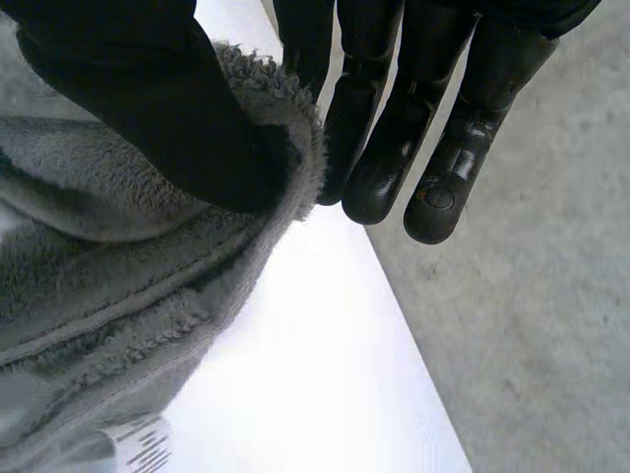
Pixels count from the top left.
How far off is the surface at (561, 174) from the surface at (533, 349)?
10.1 inches
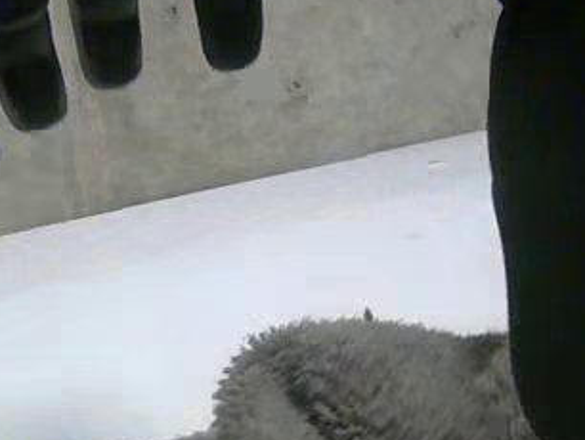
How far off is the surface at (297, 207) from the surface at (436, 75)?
10.9 inches
